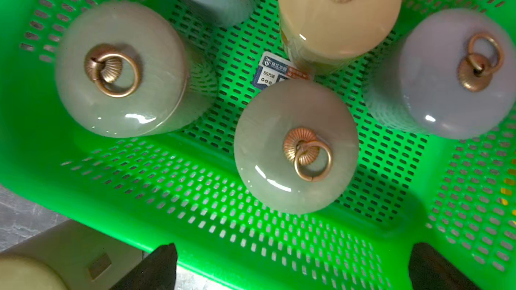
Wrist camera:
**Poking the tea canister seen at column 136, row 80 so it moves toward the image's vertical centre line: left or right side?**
left

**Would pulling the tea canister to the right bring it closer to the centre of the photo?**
yes

